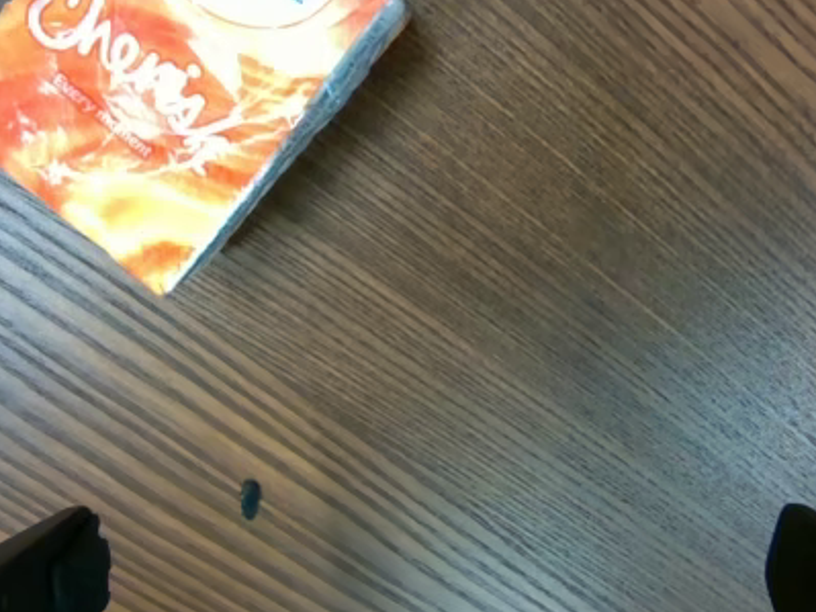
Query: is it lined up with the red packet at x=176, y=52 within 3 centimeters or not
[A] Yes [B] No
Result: B
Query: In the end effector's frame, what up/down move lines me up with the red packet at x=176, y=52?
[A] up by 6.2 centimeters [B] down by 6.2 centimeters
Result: A
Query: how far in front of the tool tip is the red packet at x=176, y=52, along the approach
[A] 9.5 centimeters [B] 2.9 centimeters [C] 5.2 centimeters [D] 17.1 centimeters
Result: C
